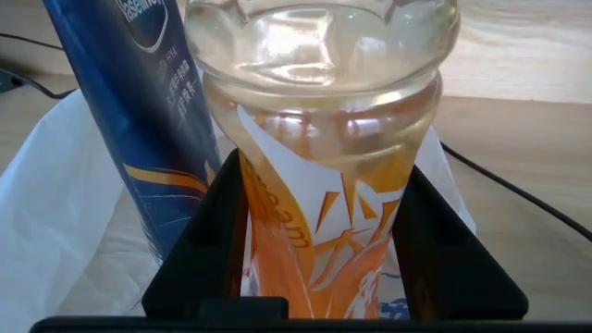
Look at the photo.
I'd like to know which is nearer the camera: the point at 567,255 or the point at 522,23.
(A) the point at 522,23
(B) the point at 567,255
B
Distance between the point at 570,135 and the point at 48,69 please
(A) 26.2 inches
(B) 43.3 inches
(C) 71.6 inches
A
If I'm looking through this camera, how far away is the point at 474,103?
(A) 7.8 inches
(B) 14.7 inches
B
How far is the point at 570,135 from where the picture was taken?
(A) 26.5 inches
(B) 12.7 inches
B
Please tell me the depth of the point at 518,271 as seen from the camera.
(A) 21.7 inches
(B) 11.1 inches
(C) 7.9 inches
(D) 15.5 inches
C
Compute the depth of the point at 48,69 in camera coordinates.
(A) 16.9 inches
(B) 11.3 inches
A
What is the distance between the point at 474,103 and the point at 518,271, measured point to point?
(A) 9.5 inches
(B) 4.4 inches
A
